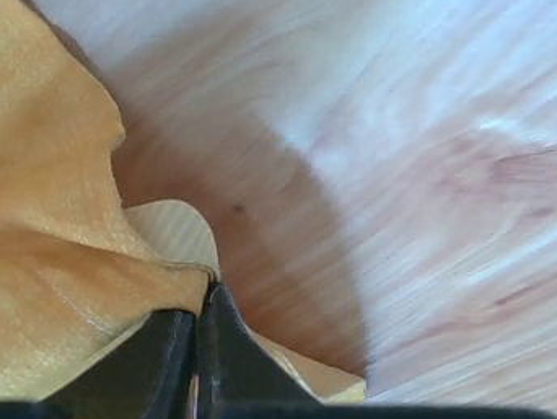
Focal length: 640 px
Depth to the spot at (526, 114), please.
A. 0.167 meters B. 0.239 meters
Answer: A
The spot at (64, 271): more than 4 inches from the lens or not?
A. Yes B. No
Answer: A
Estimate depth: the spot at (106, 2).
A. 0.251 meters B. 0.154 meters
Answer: B
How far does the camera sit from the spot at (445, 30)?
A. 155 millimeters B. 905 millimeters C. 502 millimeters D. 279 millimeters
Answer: A
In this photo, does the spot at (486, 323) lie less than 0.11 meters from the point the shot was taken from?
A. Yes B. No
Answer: B
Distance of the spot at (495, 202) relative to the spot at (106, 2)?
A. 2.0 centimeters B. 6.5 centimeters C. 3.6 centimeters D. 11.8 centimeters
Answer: D
